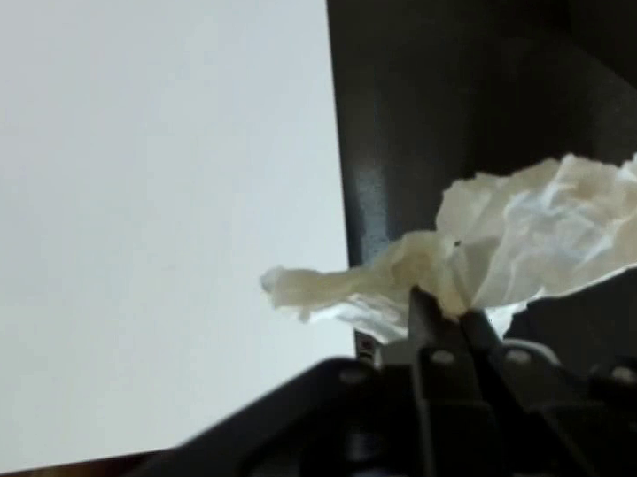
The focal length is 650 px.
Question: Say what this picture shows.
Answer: A dark gripper appears to hold a crumpled, off-white, tissue-like piece near the edge of a flat white surface.

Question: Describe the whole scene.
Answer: A smooth, plain white surface fills the left side of the view, with a dark area to its right. A black gripper reaches in from the bottom and appears to pinch a wrinkled, off-white piece that looks like tissue or thin paper. The piece stretches from over the white surface across the dark area to the right edge.

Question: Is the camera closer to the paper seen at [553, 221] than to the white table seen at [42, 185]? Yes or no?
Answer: Yes

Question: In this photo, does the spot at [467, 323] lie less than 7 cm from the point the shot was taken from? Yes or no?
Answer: No

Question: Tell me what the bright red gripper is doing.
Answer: The gripper is black, not red, and it appears to be holding a crumpled, off-white piece of thin material.

